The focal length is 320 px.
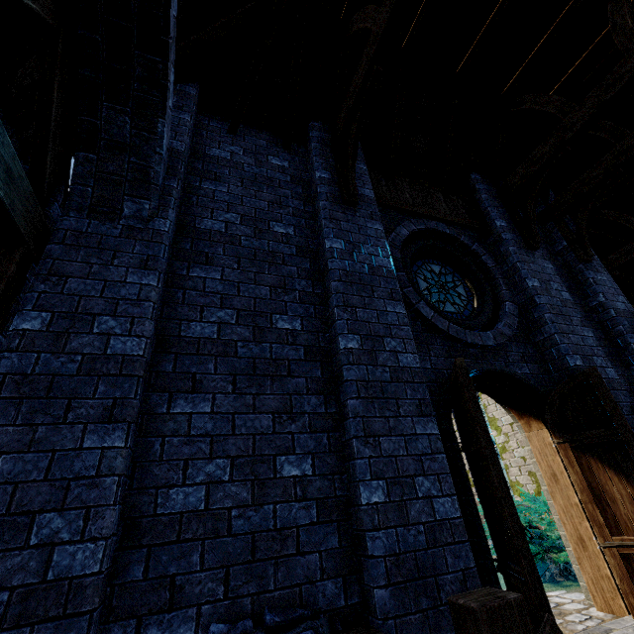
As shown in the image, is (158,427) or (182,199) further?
(182,199)

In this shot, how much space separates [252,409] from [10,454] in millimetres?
1722

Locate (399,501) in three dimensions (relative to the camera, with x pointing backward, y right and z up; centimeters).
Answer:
(-285, 74, -166)

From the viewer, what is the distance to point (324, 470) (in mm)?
3047

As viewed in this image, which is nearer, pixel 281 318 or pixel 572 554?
pixel 281 318

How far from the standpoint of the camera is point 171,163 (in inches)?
158

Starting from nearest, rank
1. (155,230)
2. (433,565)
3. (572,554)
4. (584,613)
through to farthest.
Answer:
(433,565), (155,230), (584,613), (572,554)

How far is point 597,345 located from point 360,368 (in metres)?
4.63

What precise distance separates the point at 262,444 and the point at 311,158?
15.1 feet

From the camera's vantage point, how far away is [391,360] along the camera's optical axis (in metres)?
3.64

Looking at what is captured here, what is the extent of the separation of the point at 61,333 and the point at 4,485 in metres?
1.11

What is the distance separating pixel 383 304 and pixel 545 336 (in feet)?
10.5

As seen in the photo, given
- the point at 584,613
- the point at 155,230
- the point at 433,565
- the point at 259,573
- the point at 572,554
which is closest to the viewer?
the point at 259,573

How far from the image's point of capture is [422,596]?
2.53 meters

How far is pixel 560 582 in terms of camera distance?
17.0 feet

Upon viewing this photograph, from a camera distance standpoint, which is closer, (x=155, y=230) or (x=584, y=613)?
(x=155, y=230)

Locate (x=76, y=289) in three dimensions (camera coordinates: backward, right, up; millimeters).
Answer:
(-2814, -2133, 242)

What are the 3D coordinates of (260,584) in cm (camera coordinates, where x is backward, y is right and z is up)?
(-245, -44, -207)

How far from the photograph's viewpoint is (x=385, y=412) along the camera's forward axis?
326 centimetres

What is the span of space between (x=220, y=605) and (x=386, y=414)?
2.03 m

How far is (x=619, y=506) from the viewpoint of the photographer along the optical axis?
12.5 ft

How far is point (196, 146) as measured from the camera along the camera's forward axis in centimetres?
479

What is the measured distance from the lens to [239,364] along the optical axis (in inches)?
129
